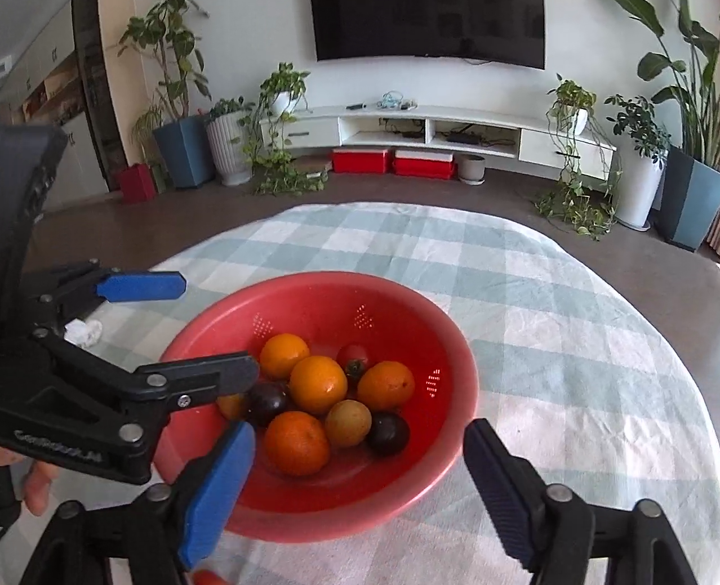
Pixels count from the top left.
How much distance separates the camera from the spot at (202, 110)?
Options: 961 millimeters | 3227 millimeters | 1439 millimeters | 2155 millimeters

2155 millimeters

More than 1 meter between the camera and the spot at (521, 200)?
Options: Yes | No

Yes

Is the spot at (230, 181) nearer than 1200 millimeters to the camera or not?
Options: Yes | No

No

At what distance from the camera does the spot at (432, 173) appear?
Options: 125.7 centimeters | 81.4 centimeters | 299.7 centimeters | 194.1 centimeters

194.1 centimeters

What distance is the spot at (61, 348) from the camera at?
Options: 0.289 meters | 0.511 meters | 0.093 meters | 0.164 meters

0.093 meters

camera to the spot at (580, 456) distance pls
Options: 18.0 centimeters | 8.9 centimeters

18.0 centimeters

